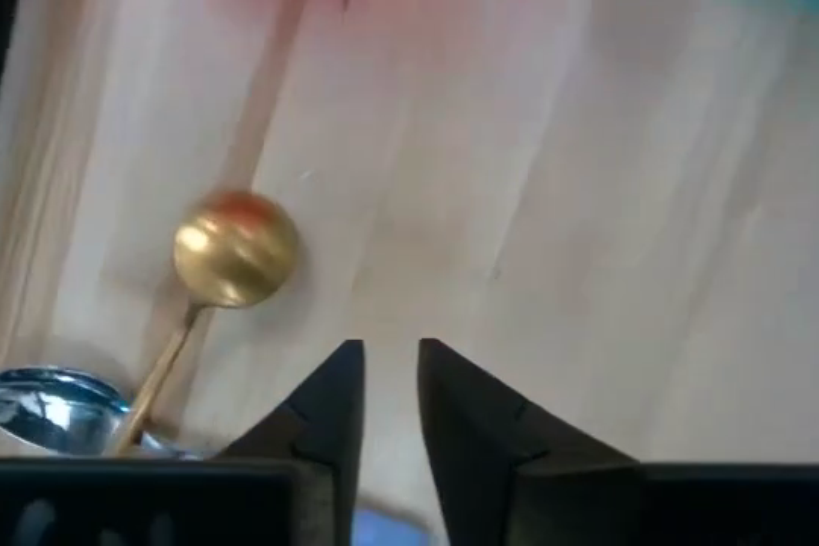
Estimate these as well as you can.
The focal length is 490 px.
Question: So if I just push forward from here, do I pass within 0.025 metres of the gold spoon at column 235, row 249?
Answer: No.

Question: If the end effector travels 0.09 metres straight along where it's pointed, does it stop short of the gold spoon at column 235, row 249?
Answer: No.

